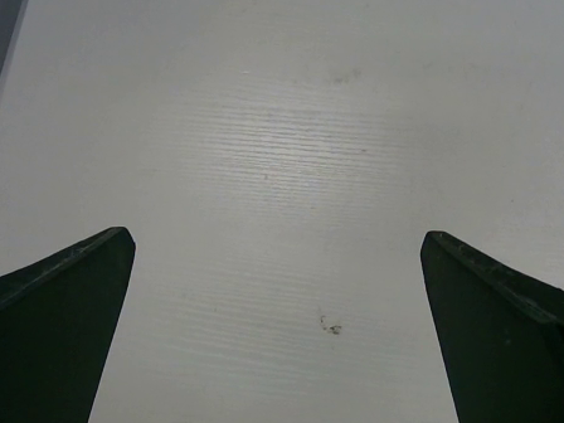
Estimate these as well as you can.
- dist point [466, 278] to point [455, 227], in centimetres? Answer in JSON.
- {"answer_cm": 24.7}
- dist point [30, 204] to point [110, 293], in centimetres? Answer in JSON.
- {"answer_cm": 28.2}
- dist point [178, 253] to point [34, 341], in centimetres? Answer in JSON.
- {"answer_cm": 26.3}
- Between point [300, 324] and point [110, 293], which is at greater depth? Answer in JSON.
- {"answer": "point [300, 324]"}
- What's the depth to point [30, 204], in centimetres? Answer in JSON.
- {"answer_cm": 37.8}
